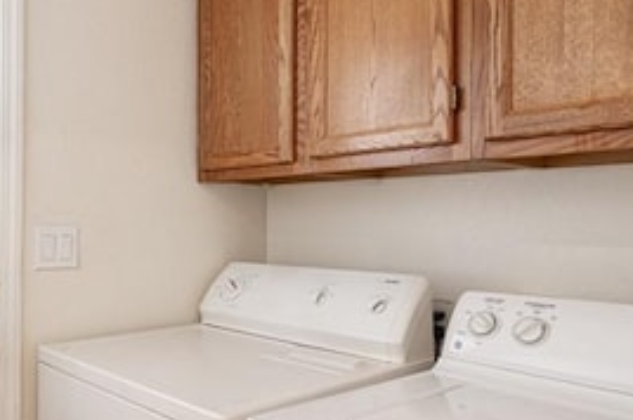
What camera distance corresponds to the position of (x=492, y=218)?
5.51 ft

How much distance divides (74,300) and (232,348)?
1.60 feet

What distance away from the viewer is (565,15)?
120cm

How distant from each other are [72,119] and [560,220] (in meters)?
1.33

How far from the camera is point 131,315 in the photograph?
1796mm

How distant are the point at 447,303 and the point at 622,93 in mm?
770

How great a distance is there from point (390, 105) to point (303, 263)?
2.66 ft

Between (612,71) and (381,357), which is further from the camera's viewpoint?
(381,357)

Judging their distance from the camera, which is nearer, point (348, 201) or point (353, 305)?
point (353, 305)

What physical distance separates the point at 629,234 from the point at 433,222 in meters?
0.50

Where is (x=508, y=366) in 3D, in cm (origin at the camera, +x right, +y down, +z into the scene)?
(39, 33, 131)

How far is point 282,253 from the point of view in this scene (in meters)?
2.18

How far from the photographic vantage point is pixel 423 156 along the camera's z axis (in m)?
1.41

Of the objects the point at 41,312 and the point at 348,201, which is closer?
the point at 41,312

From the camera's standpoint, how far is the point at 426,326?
154cm

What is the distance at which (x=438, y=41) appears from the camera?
1360mm

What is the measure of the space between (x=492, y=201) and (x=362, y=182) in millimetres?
437

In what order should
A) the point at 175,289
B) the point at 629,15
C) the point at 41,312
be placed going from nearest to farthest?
1. the point at 629,15
2. the point at 41,312
3. the point at 175,289

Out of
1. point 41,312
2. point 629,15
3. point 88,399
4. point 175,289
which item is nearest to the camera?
point 629,15

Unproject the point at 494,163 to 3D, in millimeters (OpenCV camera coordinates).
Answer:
(400, -104, 1465)

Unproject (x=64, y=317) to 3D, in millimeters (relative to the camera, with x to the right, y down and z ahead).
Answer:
(-730, 311, 1641)

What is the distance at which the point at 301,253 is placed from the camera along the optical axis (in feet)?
6.94

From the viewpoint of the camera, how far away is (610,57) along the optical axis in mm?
1156
